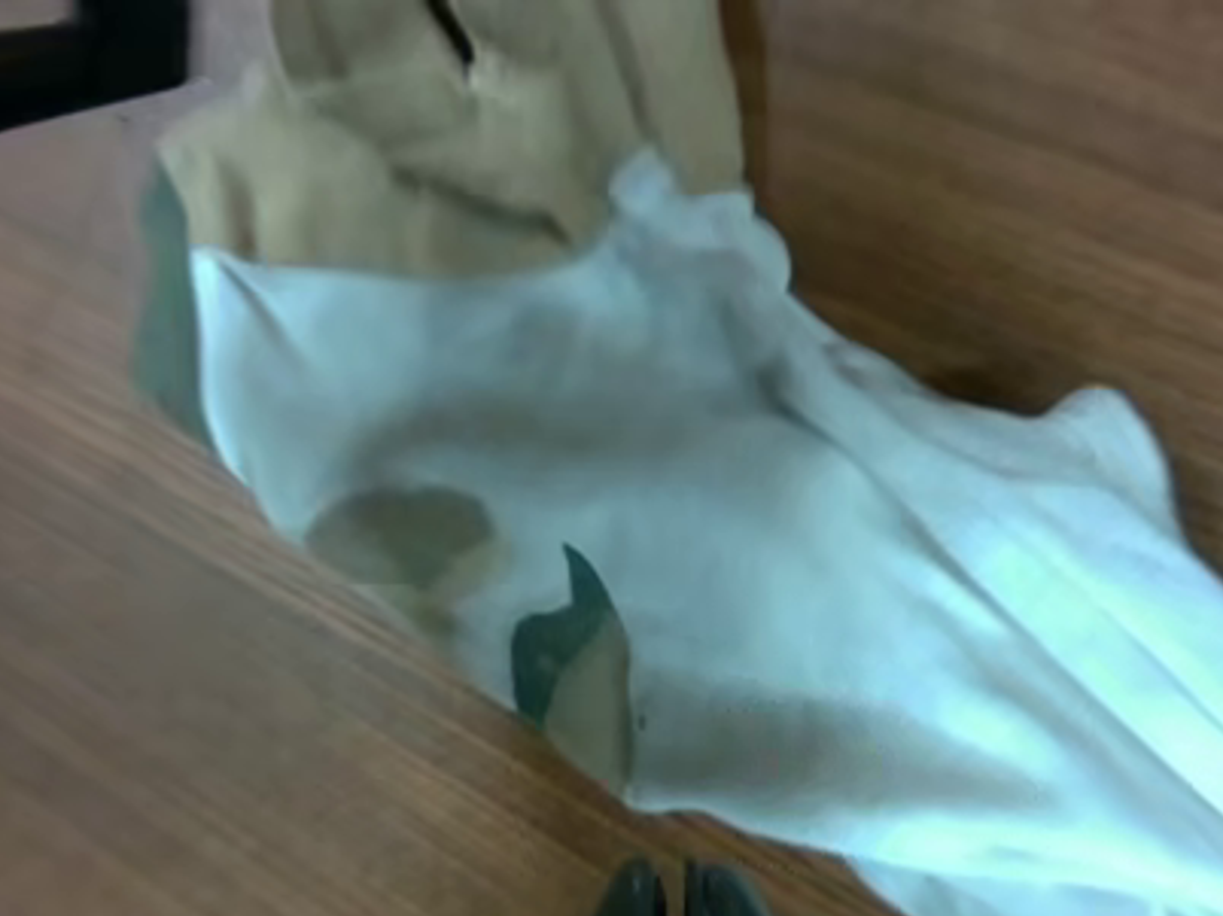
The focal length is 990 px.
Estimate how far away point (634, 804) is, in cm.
19.6
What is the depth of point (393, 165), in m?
0.217
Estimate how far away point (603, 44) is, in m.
0.208
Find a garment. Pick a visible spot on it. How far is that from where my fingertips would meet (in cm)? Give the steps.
Where the fingertips would meet: at (694, 907), depth ≈ 9.5 cm
Garment: at (832, 594), depth ≈ 18.3 cm
Forward = object depth - fingertip depth = 18.3 - 9.5 = 8.8 cm
Right of the fingertips ≈ 2.5 cm
Down from the fingertips ≈ -2.5 cm
Distance = sqrt(forward^2 + right^2 + down^2) = sqrt(8.8^2 + 2.5^2 + (-2.5)^2) = 9.5 cm
